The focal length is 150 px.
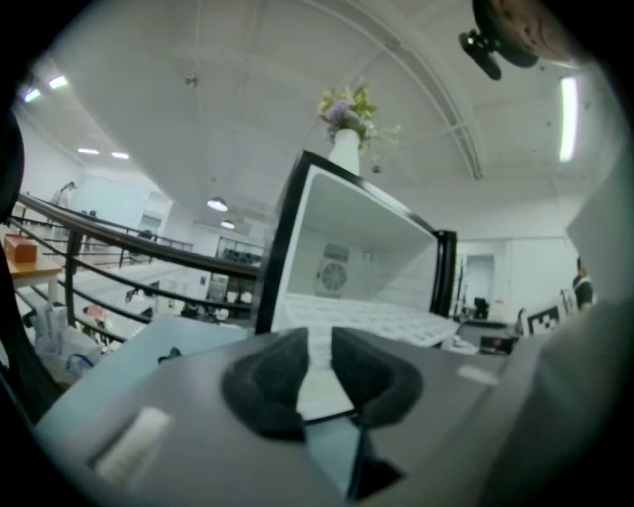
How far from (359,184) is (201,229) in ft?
19.49

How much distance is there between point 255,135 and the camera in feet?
7.33

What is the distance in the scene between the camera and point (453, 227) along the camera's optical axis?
2402mm

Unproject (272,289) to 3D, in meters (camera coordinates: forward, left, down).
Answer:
(0.171, 0.053, 0.043)

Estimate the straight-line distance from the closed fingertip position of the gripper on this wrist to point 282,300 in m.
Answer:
0.08

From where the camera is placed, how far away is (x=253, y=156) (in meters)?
2.77

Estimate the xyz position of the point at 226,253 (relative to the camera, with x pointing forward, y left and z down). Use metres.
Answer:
(4.772, 3.200, -0.001)

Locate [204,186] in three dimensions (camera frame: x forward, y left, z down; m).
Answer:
(3.543, 3.307, -1.981)

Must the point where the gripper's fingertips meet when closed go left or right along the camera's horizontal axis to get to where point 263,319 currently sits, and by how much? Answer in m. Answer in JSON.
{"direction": "left", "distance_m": 0.073}

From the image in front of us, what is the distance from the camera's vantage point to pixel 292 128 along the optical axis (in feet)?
6.88

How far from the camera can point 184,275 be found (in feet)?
11.91

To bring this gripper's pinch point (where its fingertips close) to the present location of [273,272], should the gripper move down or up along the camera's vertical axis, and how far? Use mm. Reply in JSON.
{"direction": "up", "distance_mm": 31}

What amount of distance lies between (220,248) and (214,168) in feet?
8.76

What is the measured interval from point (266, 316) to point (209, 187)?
5062mm

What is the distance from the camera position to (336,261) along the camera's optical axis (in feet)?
1.44

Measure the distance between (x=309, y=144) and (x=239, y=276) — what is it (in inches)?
108.68

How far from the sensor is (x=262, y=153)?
8.809ft

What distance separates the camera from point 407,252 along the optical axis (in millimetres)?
403

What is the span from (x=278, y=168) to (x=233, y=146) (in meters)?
1.11

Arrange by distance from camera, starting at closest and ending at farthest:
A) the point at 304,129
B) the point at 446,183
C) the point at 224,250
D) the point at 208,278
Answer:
the point at 304,129
the point at 446,183
the point at 208,278
the point at 224,250

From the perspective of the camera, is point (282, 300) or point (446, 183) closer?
point (282, 300)

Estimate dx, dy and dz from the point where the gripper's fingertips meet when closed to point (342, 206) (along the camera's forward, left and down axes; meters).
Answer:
(0.167, -0.040, -0.145)

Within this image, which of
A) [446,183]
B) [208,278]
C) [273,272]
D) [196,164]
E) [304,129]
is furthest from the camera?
[208,278]

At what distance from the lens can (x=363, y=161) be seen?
99.98 inches

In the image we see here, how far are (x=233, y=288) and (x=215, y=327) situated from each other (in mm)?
4089

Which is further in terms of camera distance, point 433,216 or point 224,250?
point 224,250
